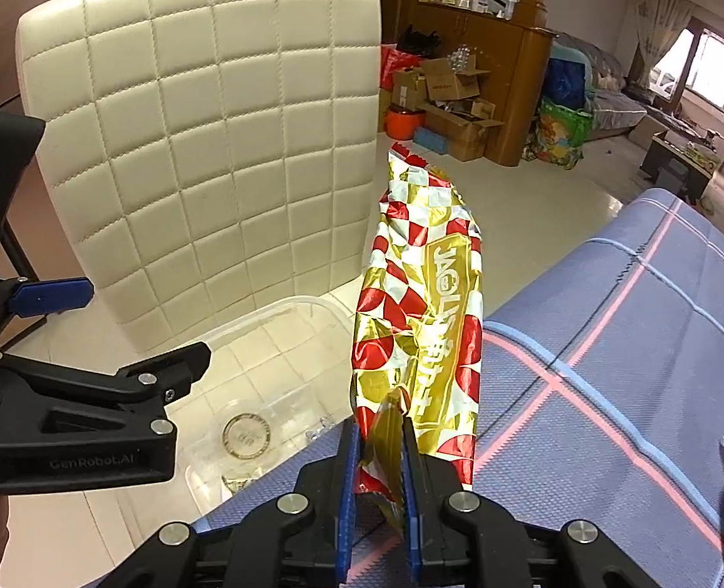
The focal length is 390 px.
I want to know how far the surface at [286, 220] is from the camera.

~0.477 meters

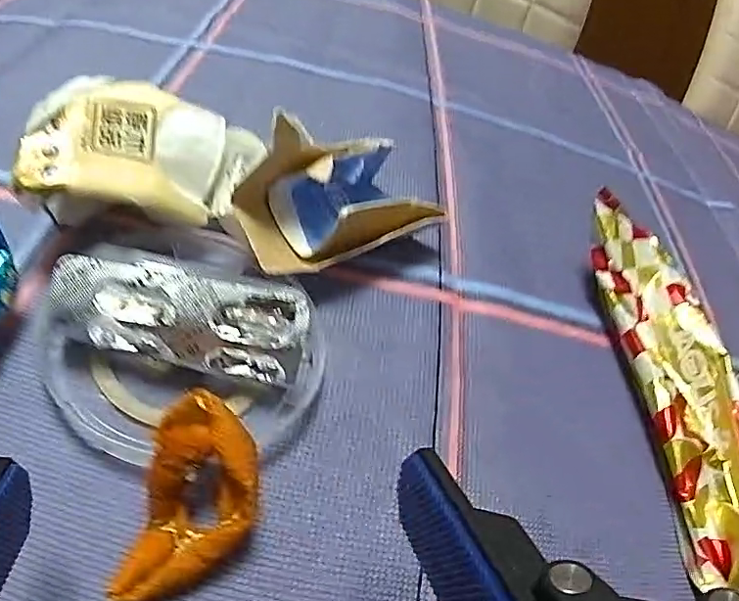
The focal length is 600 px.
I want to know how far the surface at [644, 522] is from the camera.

~0.190 meters

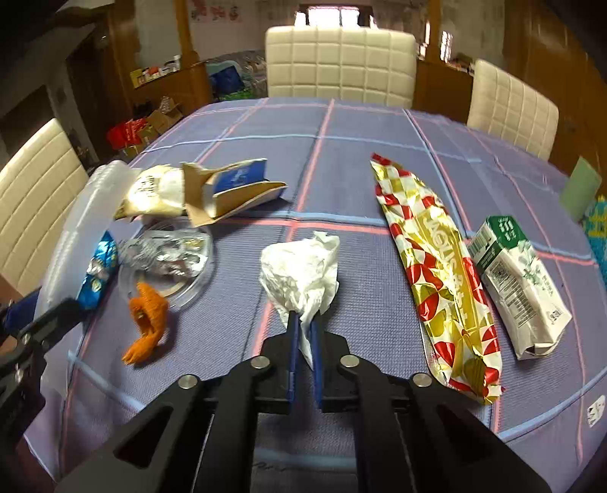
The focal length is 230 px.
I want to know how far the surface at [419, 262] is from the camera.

~0.140 meters

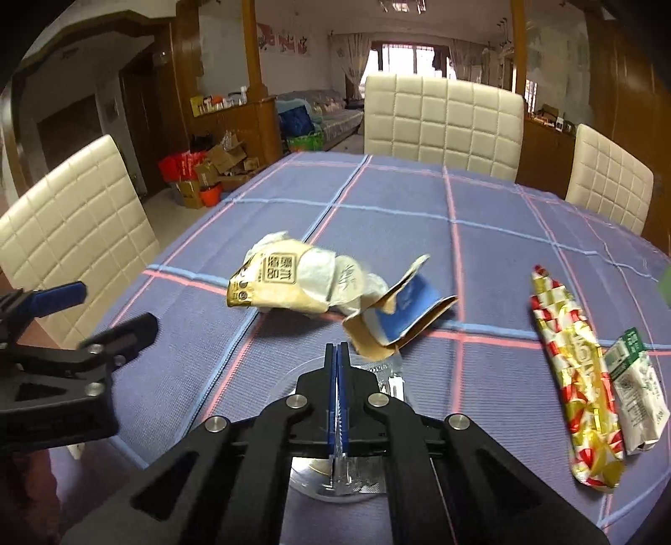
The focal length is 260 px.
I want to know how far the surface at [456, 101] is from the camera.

~0.434 meters

